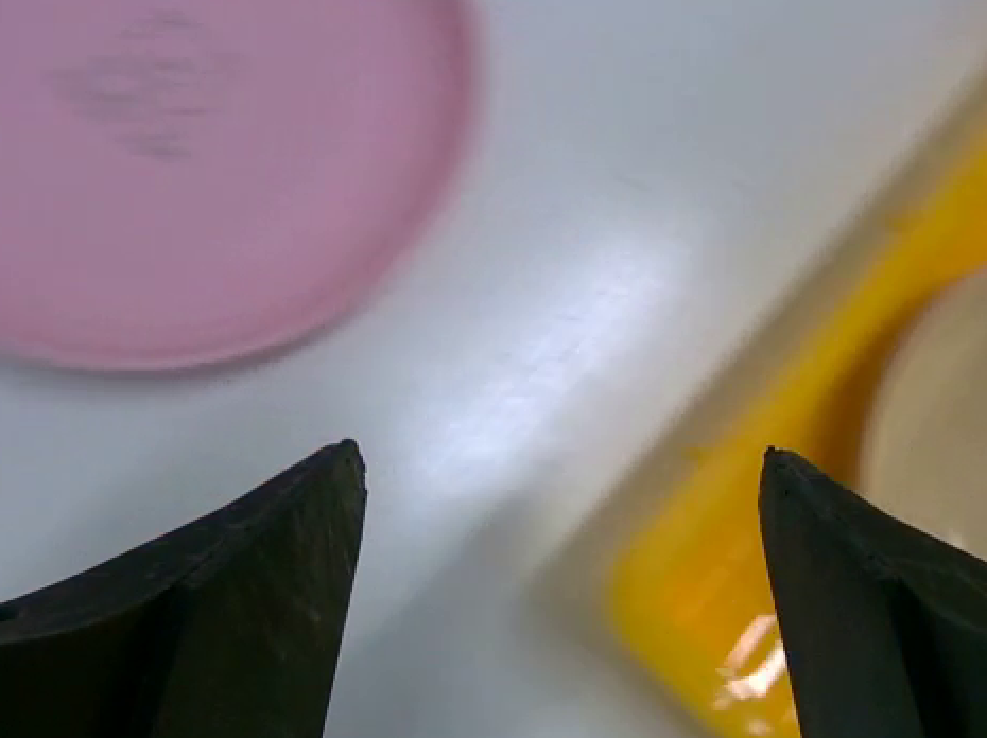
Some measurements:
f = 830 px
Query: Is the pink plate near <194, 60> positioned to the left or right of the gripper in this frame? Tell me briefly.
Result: The pink plate near <194, 60> lies to the gripper's left.
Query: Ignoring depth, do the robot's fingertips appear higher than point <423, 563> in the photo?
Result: Yes.
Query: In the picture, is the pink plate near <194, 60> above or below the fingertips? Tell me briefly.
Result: The pink plate near <194, 60> appears above the fingertips in the picture.
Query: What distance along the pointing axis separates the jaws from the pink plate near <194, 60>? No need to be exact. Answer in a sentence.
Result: Looking down the gripper's axis, the fingertips are behind the pink plate near <194, 60> by 6 in.
